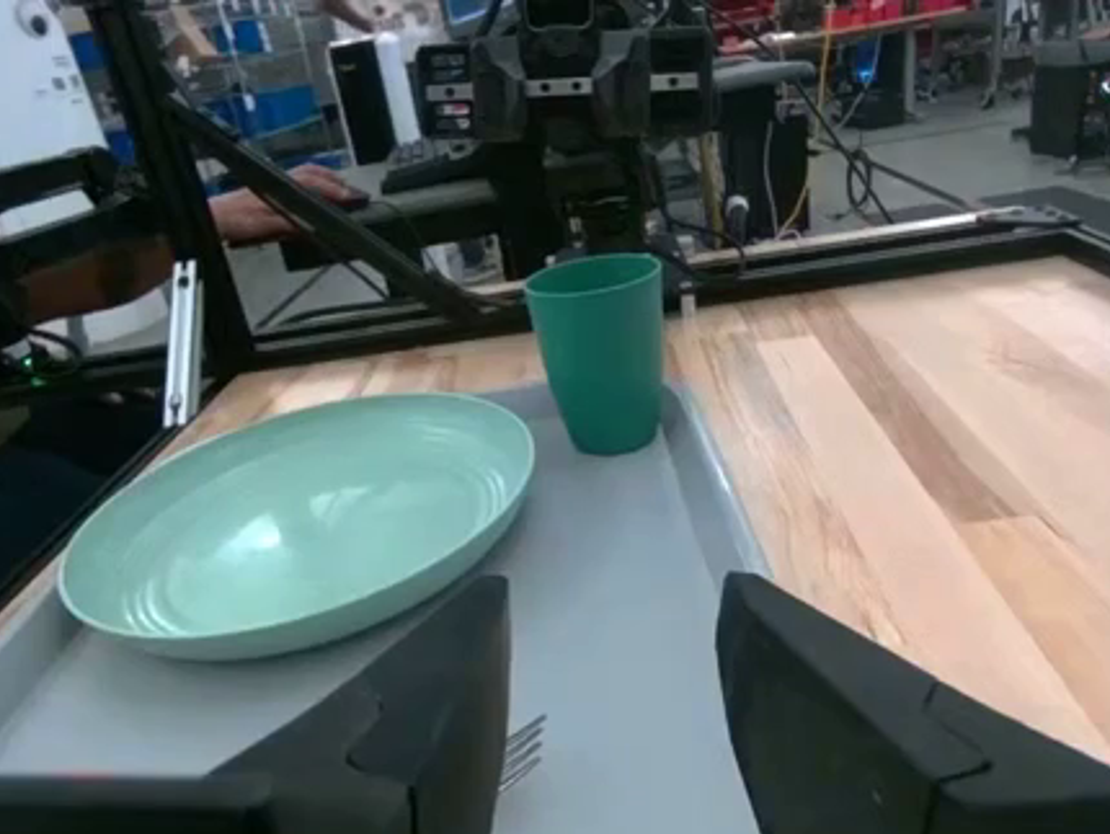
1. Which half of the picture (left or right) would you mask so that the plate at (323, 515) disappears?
Left
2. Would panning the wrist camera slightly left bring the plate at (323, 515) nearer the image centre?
Yes
